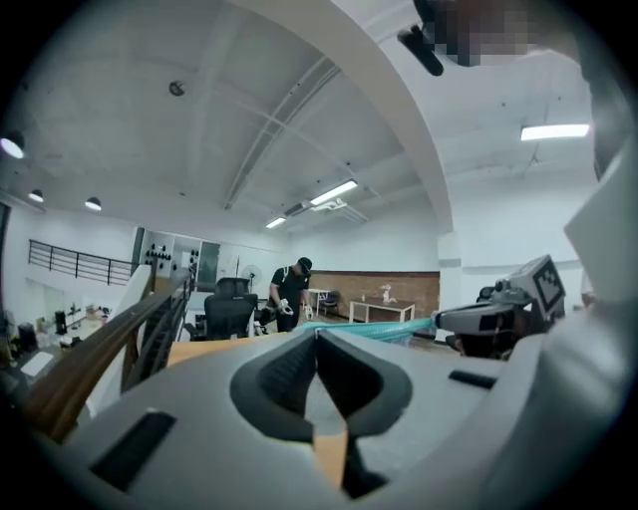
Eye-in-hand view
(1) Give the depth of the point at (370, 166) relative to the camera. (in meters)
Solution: 2.56 metres.
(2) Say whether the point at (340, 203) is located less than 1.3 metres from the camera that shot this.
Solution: No.
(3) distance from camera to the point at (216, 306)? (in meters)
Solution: 1.02 metres.
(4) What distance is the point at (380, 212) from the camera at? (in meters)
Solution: 3.55 metres.
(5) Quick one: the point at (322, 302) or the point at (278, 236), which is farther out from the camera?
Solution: The point at (278, 236).
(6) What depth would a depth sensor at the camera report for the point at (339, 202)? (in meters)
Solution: 2.98 metres.
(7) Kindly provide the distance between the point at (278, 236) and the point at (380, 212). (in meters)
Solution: 3.72 metres.
